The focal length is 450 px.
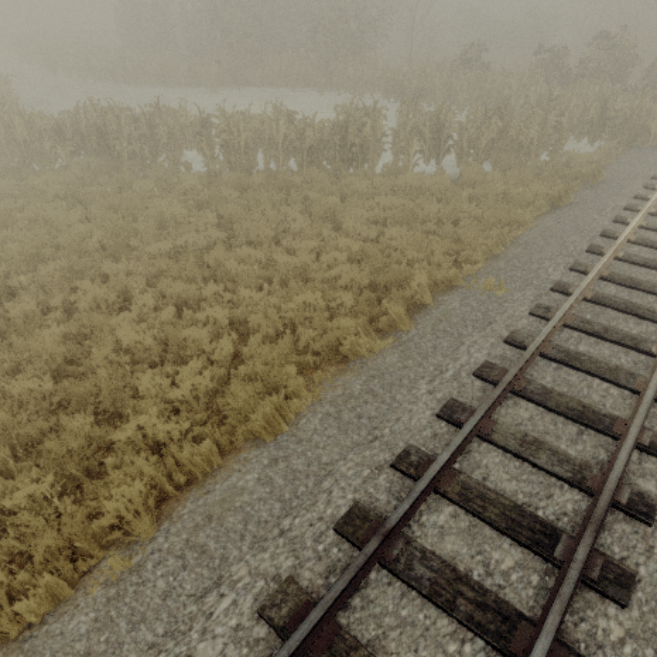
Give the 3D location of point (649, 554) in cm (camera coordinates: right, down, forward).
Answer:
(311, 219, 411)

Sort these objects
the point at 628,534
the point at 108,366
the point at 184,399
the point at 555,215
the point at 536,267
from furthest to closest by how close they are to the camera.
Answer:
the point at 555,215 > the point at 536,267 > the point at 108,366 > the point at 184,399 > the point at 628,534

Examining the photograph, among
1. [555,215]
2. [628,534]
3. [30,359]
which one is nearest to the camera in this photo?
[628,534]

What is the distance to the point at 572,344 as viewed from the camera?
6949 mm

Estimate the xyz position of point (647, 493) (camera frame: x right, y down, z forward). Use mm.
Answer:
(3424, 1780, 4616)

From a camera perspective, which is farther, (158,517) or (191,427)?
(191,427)

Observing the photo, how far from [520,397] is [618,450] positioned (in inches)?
50.1

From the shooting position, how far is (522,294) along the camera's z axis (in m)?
8.29

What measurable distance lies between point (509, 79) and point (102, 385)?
25057 mm

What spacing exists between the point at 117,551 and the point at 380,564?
2810 mm

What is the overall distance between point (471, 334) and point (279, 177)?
948 cm

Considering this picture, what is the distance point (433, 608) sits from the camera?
12.3ft

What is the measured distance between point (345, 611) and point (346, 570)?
35 centimetres

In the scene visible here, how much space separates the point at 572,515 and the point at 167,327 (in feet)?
21.7

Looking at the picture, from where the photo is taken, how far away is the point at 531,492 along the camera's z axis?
4729 millimetres

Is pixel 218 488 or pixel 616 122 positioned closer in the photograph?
pixel 218 488

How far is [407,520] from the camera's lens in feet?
14.4

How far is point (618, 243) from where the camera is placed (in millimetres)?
9351

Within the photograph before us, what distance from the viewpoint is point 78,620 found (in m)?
3.87

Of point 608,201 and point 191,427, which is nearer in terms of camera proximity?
point 191,427

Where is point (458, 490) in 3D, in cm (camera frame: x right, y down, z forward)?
(140, 176, 469)

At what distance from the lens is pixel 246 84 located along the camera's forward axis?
33.4 meters
